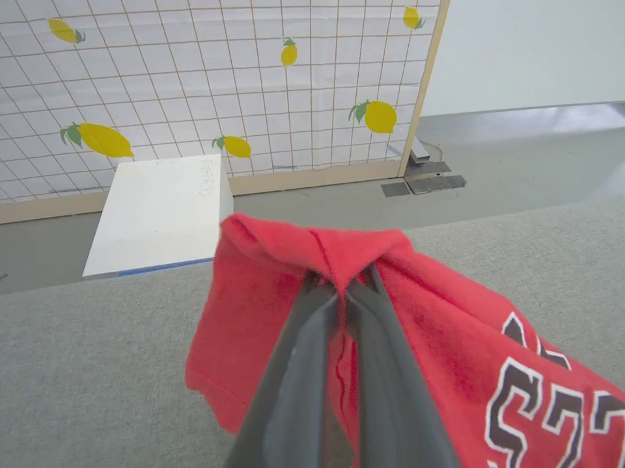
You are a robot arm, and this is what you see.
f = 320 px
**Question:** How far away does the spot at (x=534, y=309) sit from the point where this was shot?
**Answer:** It's about 25.8cm away.

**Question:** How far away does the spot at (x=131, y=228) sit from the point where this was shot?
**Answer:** It's about 59.7cm away.

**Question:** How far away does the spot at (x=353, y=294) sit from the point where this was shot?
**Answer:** It's about 8.5cm away.

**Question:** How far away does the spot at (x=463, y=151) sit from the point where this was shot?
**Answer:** It's about 97.6cm away.

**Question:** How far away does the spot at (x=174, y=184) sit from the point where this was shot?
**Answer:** It's about 66.9cm away.

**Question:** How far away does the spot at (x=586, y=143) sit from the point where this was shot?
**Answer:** It's about 101.3cm away.

